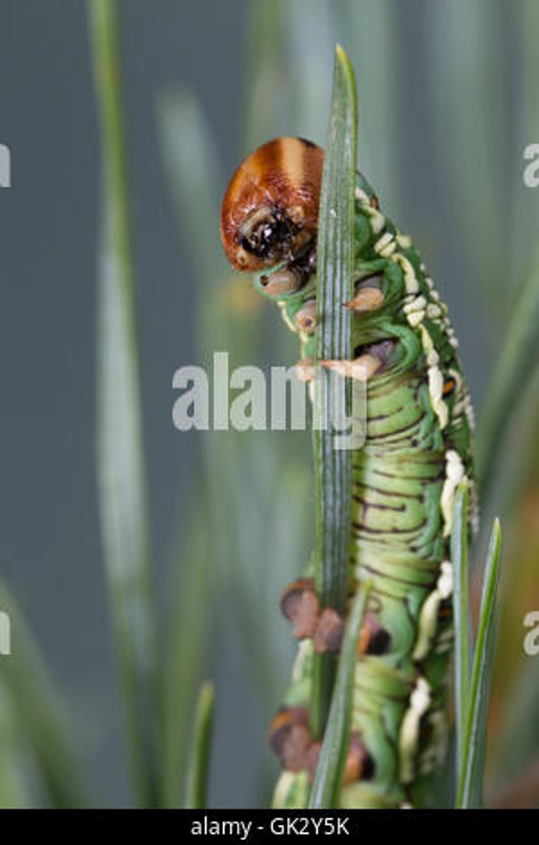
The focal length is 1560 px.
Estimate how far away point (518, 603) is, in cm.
11.6
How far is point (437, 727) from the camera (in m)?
0.099
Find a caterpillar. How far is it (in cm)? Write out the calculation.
Pixel: (383, 479)
Endpoints: (313, 144), (405, 802)
Span in the image = √((405 − 313)² + (802 − 144)²) = 664 px
Real span ≈ 3.8 cm
Depth = focal length × real span / span in the image = 1560 × 3.8 / 664 = 8.9 cm
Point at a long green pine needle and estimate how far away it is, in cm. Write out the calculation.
Pixel: (333, 349)
Endpoints: (317, 732), (338, 47)
Span in the image = √((338 − 317)² + (732 − 47)²) = 685 px
Real span ≈ 3.1 cm
Depth = focal length × real span / span in the image = 1560 × 3.1 / 685 = 7.1 cm
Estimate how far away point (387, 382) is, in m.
0.087
